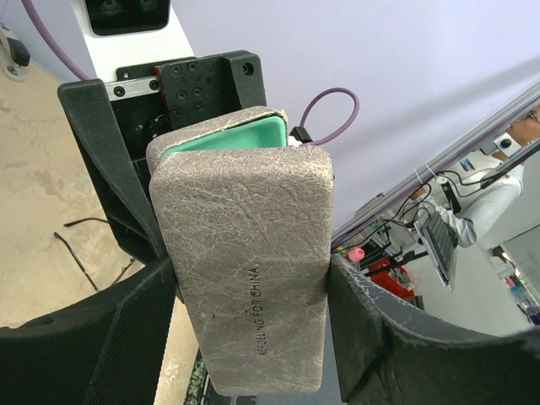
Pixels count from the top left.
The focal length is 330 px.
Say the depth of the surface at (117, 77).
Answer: Around 18.8 centimetres.
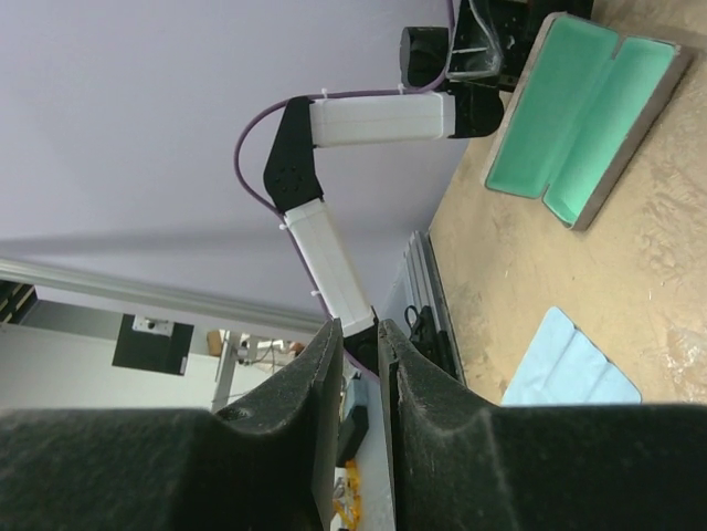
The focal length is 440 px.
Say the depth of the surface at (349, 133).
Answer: Around 52.4 centimetres.
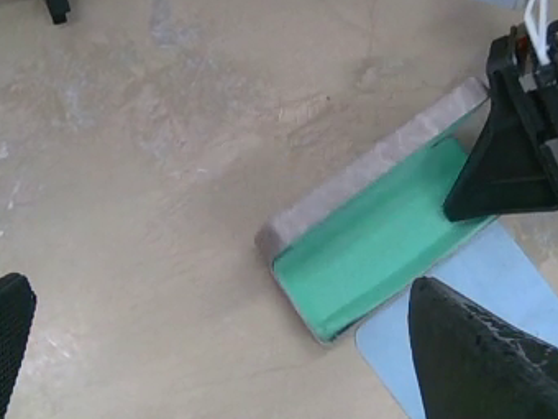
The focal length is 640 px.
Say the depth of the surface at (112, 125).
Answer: Around 41.3 centimetres.
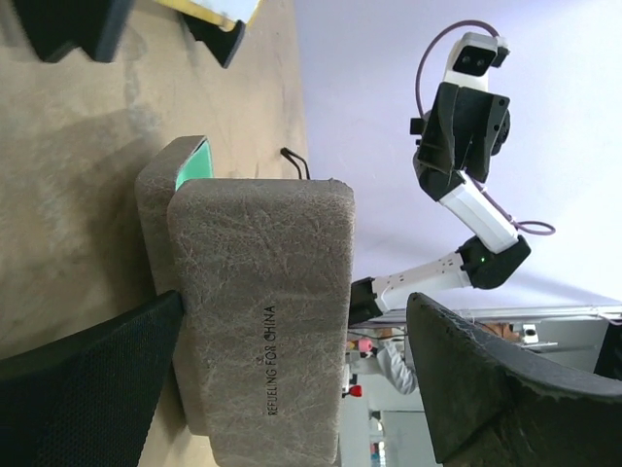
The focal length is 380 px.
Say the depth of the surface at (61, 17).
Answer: Around 11.2 centimetres.
